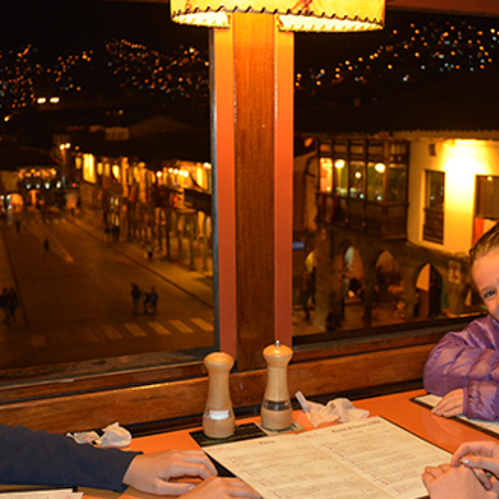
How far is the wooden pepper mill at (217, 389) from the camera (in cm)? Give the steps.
Edge pixels: (219, 351), (219, 438)
Physical span ~ 21.3 cm
Span in the image = 438 - 351 = 87 px
Focal length ~ 660 px
Depth = focal length * physical span / span in the image = 660 * 21.3 / 87 = 161.6 cm
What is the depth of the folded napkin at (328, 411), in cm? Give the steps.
Edge pixels: (298, 402), (369, 413)
Physical span ~ 19.0 cm
Span in the image = sqrt((369 - 298)**2 + (413 - 402)**2) = 72 px
Depth = focal length * physical span / span in the image = 660 * 19.0 / 72 = 174.2 cm
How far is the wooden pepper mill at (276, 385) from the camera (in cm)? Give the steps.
Edge pixels: (276, 340), (276, 430)
Physical span ~ 22.9 cm
Span in the image = 430 - 340 = 90 px
Depth = focal length * physical span / span in the image = 660 * 22.9 / 90 = 167.9 cm
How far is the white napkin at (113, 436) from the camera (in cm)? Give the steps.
Edge pixels: (96, 441), (131, 441)
Physical span ~ 8.9 cm
Span in the image = 131 - 96 = 35 px
Depth = focal length * physical span / span in the image = 660 * 8.9 / 35 = 167.8 cm
